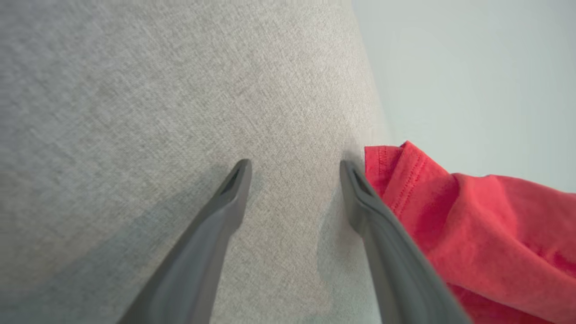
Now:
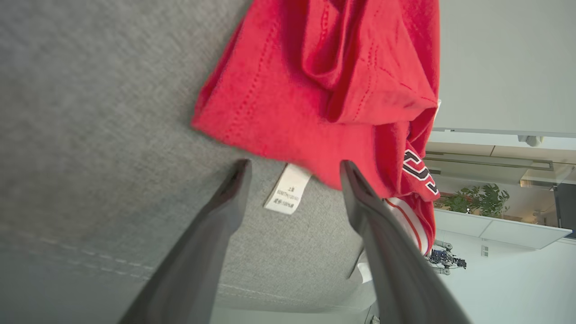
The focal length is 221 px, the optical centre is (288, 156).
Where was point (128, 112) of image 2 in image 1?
[128, 268]
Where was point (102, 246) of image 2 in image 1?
out of view
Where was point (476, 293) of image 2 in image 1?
out of view
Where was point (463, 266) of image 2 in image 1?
out of view
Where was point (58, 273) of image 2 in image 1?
out of view
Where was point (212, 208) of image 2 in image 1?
on the gripper
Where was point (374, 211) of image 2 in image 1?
on the gripper
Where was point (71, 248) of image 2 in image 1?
out of view
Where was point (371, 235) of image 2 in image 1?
on the gripper
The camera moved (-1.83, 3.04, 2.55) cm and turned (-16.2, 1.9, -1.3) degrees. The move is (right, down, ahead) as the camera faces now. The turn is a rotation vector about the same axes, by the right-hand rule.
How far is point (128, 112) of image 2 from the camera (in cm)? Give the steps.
Same point in image 1: (128, 268)
Lens distortion: small
Without the rotation = (128, 268) rotated by (16.2, -1.9, 1.3) degrees = (130, 196)
Shift in y = 196 − 112 = 84 px
Pixels from centre = 196 − 156 = 40 px
Depth = (focal length × move down − pixels from centre × move ahead) ÷ shift = (221 × 3.04 − 40 × 2.55) ÷ 84 = (671.84 − 102) ÷ 84 = 569.84 ÷ 84 = 6.8 cm
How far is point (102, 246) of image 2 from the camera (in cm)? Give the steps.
Same point in image 1: out of view, so can't triangulate
Depth by eye ≈ 7.5 cm
